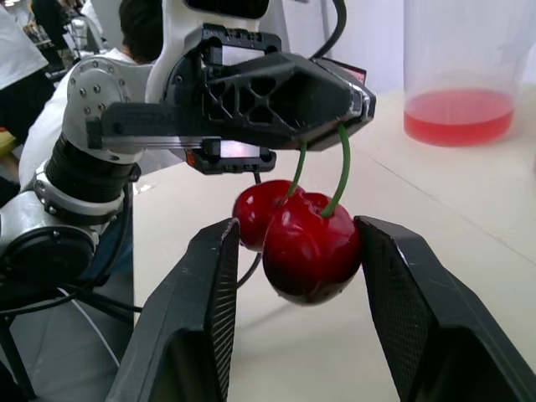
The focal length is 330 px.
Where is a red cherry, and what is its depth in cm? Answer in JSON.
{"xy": [311, 257], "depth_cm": 8.2}
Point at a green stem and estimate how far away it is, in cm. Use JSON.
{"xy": [341, 133], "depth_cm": 8.7}
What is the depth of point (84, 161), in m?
0.238
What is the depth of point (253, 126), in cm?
10.3
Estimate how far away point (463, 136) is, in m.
0.507
